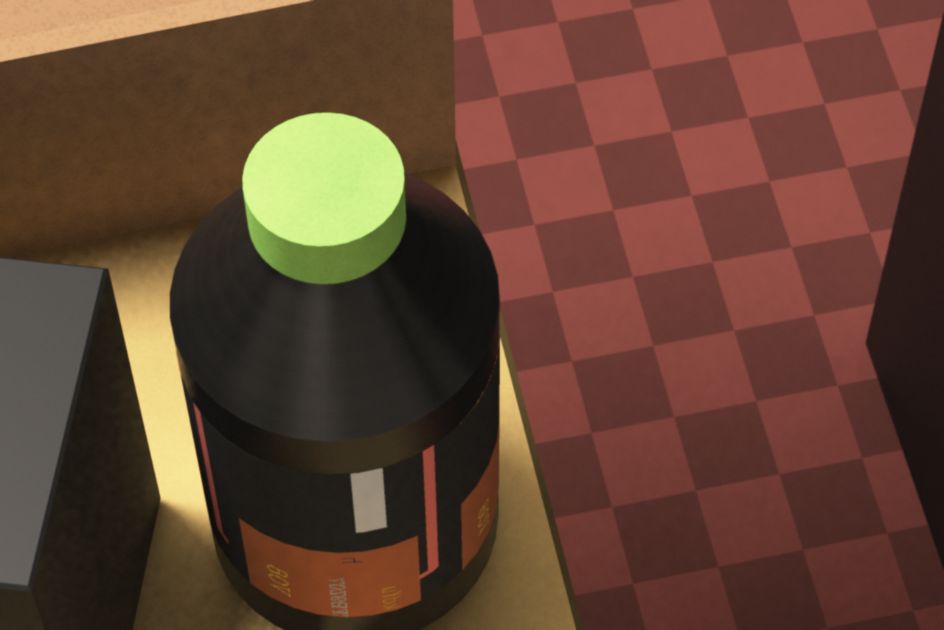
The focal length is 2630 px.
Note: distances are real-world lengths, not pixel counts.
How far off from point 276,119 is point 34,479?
0.151 meters

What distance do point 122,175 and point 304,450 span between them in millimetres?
138

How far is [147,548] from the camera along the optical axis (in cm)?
59.5

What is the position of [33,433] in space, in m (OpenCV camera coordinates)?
(-0.084, 0.023, 0.502)

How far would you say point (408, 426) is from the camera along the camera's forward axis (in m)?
0.509

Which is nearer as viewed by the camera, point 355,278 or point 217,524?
point 355,278

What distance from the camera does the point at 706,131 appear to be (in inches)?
69.00

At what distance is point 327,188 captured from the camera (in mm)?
487

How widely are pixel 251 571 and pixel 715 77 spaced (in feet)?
4.074

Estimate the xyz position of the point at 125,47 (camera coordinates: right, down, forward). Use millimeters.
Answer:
(-77, -59, 585)

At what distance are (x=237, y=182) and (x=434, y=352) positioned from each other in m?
0.146

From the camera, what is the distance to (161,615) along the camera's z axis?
23.25 inches

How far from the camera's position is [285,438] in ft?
1.667

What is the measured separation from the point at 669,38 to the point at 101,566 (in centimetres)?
128.8

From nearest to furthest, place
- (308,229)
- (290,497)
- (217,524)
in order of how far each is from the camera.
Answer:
(308,229) → (290,497) → (217,524)

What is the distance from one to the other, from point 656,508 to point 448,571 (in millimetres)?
1040

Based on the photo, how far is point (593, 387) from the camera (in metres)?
1.650

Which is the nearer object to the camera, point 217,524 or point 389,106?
point 217,524

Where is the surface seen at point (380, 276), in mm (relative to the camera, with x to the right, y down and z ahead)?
(-17, -7, 497)

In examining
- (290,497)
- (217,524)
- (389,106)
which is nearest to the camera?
(290,497)

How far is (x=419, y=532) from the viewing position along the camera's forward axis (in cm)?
54.9

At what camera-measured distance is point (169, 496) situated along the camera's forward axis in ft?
1.989
